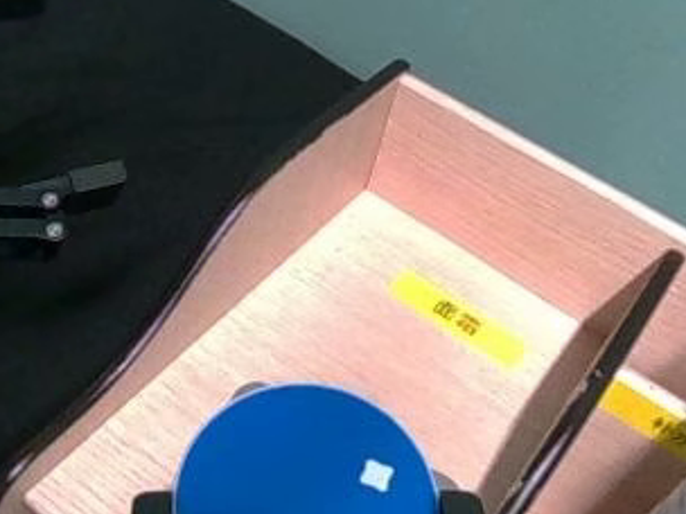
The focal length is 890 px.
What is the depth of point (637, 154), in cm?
44.7
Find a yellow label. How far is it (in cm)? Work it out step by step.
Pixel: (414, 289)
Edges: (394, 278), (520, 355)
Size in the image = sqrt((520 - 394)^2 + (355 - 278)^2) = 148 px
Physical size ≈ 4.9 cm
Depth = focal length * physical size / size in the image = 890 * 4.9 / 148 = 29.5 cm
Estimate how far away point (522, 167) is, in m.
0.291
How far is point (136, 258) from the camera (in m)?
0.414
